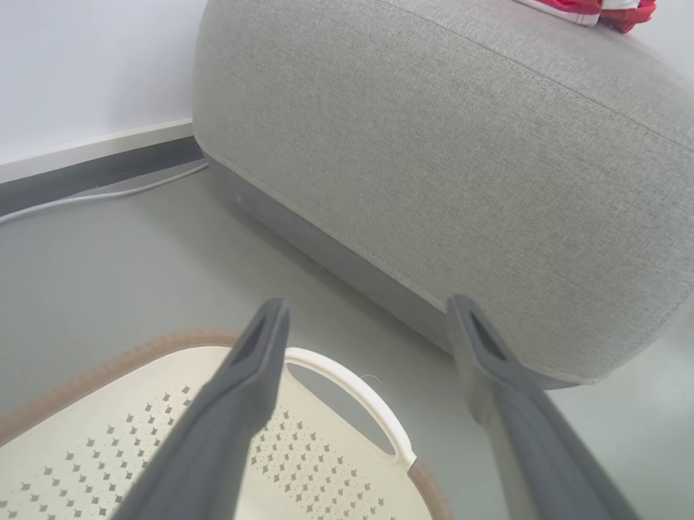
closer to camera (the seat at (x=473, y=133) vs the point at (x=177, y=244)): The seat at (x=473, y=133)
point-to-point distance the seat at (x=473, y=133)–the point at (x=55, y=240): 48.5cm
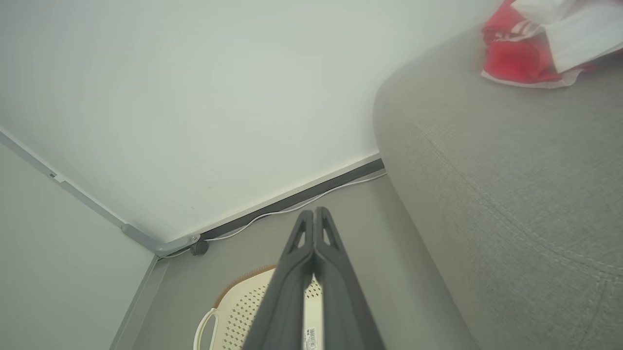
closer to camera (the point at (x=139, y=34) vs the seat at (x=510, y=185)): The seat at (x=510, y=185)
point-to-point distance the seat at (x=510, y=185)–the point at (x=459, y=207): 5.2cm
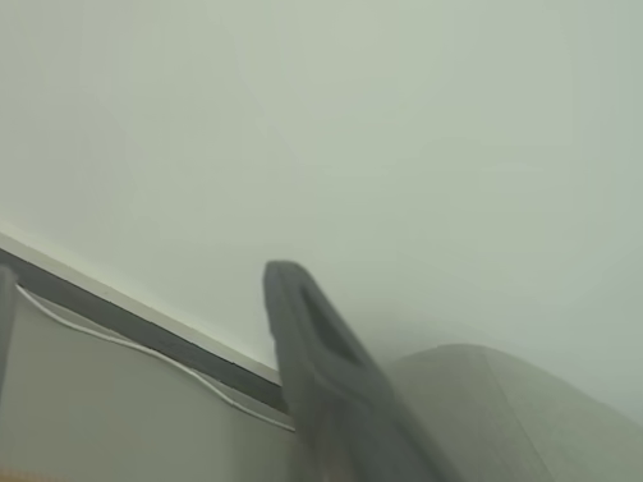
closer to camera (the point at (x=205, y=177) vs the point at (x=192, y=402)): The point at (x=205, y=177)
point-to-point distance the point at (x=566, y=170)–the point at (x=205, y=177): 42.5cm
